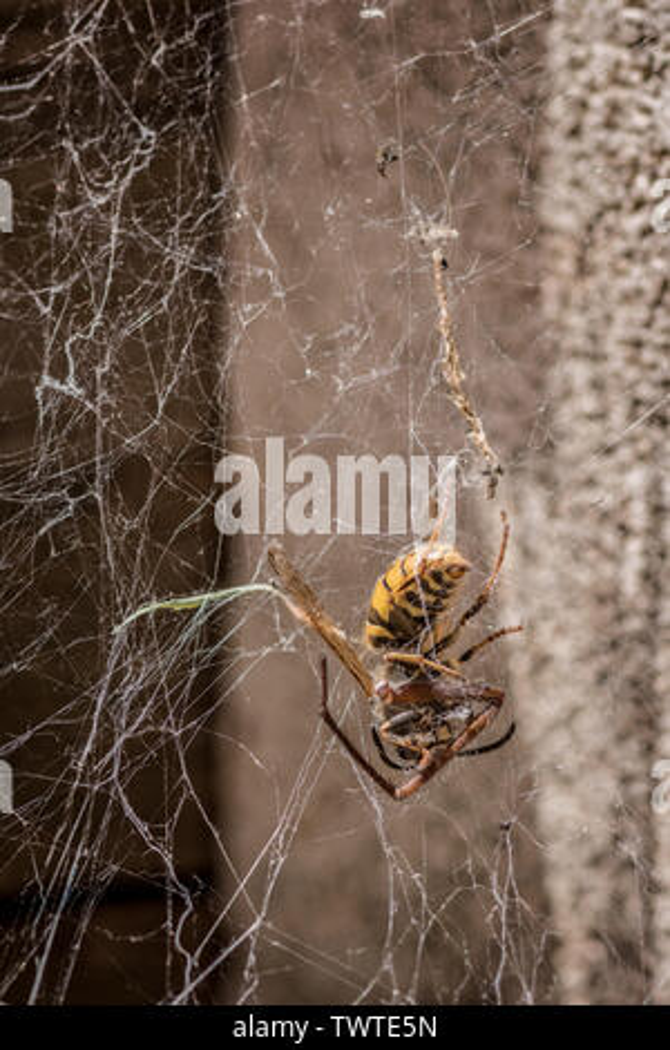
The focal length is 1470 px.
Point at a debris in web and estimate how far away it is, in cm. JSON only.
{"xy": [454, 360], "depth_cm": 10.2}
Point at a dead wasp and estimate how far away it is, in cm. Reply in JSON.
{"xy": [412, 660], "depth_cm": 9.3}
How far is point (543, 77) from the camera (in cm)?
10.3
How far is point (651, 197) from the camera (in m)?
0.103
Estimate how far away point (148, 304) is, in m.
0.104
